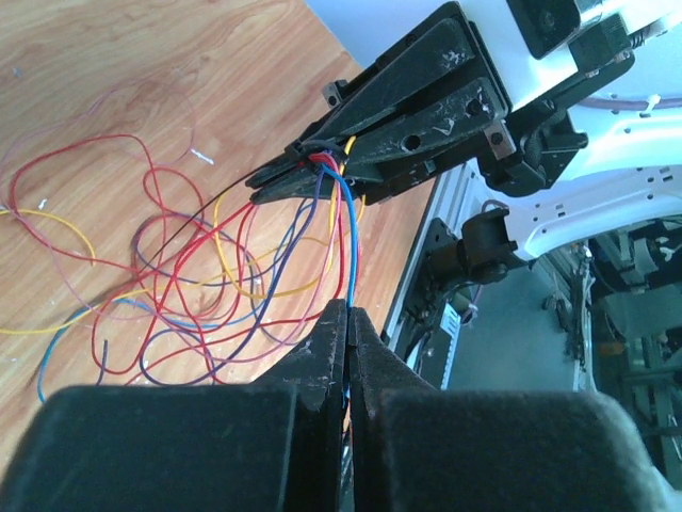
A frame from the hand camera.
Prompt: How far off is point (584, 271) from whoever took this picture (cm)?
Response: 109.5cm

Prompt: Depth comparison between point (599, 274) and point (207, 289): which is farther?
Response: Point (599, 274)

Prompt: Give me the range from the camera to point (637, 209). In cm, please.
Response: 44.2cm

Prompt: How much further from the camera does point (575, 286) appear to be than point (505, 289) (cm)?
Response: 23.8cm

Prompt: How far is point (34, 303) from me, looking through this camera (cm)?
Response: 30.3cm

